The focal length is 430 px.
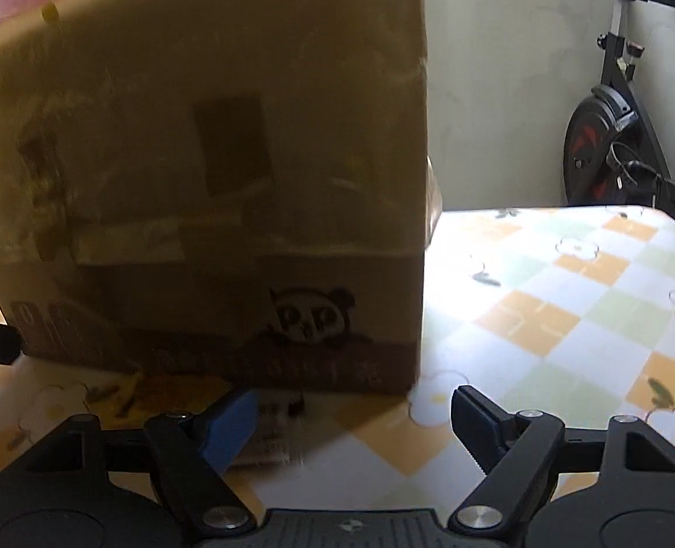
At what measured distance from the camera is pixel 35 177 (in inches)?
6.88

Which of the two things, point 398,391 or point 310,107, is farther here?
point 398,391

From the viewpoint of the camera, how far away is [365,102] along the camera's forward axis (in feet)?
0.47

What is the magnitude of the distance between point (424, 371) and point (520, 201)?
1.52m

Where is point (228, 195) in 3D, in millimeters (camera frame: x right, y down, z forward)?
(-43, -31, 166)

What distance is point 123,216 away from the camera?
177 mm

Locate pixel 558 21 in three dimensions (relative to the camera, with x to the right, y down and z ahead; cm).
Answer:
(77.1, -90.4, 119.5)

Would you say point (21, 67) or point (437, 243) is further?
point (437, 243)

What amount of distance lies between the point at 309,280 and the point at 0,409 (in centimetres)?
22.9

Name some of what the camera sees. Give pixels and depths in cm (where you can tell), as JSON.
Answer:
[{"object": "flat packet", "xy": [268, 434], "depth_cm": 19.3}, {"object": "exercise bike", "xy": [610, 133]}, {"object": "cardboard box", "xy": [204, 162], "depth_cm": 16.1}, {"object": "table", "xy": [615, 307], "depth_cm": 25.2}]

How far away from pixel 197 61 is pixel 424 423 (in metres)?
0.18

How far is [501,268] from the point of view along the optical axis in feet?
1.02

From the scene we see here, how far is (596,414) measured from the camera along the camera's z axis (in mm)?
180

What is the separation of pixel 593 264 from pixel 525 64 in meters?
1.32

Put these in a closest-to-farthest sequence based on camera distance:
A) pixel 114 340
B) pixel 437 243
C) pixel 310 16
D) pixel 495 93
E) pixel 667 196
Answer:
pixel 310 16 < pixel 114 340 < pixel 437 243 < pixel 667 196 < pixel 495 93

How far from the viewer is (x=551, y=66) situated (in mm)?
1282

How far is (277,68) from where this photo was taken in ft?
0.45

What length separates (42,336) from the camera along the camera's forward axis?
238 millimetres
